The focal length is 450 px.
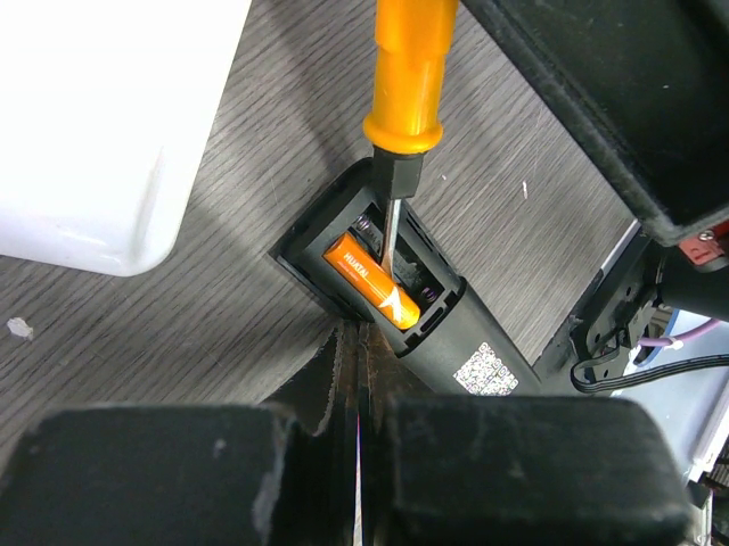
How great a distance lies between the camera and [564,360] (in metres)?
0.270

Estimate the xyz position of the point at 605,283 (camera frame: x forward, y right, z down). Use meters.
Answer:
(0.274, 0.148, 0.005)

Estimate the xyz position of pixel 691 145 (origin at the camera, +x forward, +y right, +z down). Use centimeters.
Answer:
(7.6, 5.6, -2.3)

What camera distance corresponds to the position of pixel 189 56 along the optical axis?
8.6cm

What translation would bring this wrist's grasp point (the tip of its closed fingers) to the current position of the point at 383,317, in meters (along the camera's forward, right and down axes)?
(-0.006, 0.009, -0.005)

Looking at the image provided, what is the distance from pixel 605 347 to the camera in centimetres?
28.4

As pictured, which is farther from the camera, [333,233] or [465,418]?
[333,233]

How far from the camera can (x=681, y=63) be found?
0.070m

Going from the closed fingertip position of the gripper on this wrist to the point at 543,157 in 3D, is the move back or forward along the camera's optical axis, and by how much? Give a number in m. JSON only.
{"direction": "forward", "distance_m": 0.054}

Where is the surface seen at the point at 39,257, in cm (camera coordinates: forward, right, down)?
(8.2, -6.0, -0.3)

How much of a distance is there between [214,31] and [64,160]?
0.038 m

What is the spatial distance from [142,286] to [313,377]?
0.051 meters

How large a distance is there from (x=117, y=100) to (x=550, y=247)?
0.203 meters

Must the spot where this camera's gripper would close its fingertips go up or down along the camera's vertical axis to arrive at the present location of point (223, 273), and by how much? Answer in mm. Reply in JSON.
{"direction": "up", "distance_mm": 19}

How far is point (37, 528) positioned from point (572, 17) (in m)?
0.090

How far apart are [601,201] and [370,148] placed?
0.170m

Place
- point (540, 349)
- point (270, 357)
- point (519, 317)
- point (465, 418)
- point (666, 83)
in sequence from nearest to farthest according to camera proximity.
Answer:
point (465, 418) → point (666, 83) → point (270, 357) → point (519, 317) → point (540, 349)

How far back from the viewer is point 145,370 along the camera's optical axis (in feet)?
0.378

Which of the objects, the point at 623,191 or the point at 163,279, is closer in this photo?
the point at 623,191

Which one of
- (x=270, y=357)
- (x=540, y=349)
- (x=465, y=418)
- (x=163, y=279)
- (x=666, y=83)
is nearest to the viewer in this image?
(x=465, y=418)

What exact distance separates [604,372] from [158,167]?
0.297 meters

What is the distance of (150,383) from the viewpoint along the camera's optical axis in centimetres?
11.7

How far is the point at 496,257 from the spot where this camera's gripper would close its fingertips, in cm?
8.4

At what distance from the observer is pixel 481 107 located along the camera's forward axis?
169 mm

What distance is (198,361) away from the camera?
124 mm

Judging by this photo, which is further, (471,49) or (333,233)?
(471,49)

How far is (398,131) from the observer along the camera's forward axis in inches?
3.93
